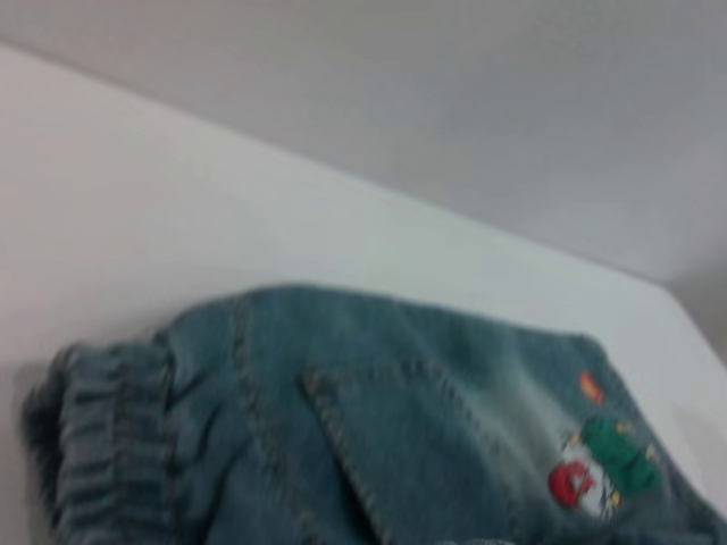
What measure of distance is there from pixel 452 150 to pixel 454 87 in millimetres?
61

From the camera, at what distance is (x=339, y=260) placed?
1.371 feet

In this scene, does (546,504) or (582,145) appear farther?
(582,145)

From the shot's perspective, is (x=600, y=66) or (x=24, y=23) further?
(x=600, y=66)

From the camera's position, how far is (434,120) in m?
0.474

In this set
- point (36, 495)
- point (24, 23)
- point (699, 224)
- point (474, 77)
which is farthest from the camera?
point (699, 224)

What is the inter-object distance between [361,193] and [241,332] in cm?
21.7

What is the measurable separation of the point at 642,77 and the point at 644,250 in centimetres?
29.2

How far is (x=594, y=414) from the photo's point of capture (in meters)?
0.499

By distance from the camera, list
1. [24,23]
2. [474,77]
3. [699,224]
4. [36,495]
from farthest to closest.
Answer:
[699,224] → [474,77] → [24,23] → [36,495]

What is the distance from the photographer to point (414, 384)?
371 millimetres

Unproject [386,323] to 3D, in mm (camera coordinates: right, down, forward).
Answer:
(16, 26, 381)

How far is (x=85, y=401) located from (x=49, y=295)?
7.1 centimetres

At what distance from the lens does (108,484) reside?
22.0 cm

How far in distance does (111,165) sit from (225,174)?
0.071m

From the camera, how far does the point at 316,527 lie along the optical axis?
10.61 inches

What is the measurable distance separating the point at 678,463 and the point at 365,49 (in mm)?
427

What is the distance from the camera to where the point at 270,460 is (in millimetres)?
275

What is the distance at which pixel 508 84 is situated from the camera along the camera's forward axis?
46.9 cm

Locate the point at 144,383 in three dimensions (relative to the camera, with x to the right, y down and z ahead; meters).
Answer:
(-0.071, 0.036, 0.234)

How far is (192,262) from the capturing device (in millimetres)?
334

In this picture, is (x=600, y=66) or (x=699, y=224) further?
(x=699, y=224)

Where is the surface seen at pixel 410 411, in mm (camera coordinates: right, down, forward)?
(28, 70, 356)
